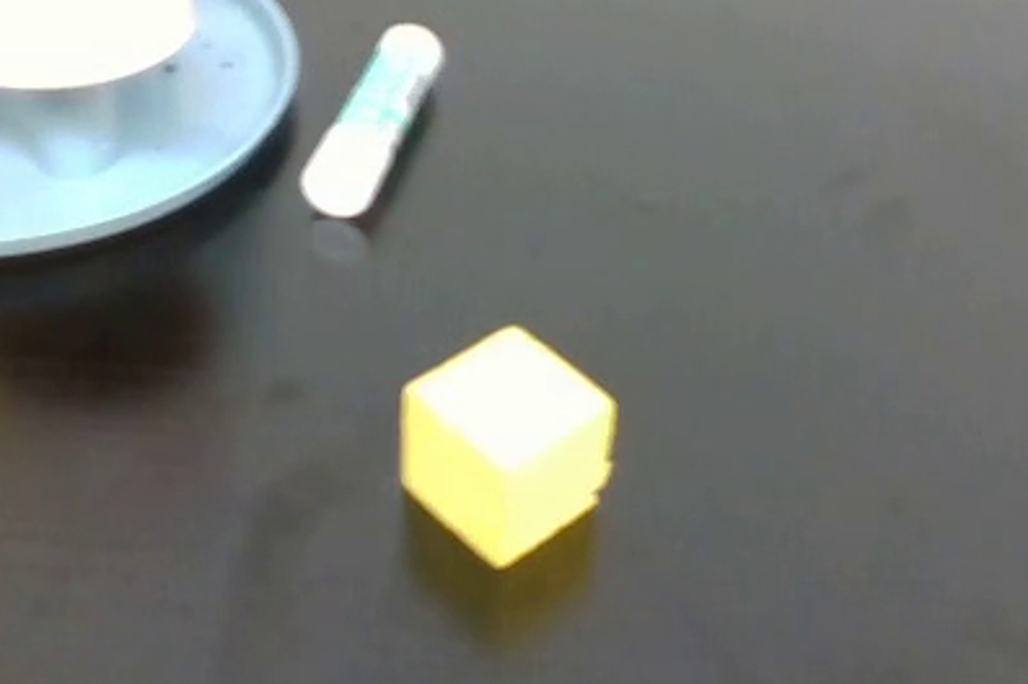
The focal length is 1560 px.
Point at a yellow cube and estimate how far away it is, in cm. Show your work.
Pixel: (508, 436)
Edge pixels: (435, 370), (580, 514)
Span in pixels = √((580 - 435)² + (514 - 370)²) = 204 px
True span ≈ 5.3 cm
Depth = focal length × true span / span in pixels = 1560 × 5.3 / 204 = 40.5 cm
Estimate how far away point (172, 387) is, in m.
0.427
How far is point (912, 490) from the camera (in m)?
0.421
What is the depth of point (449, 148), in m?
0.520
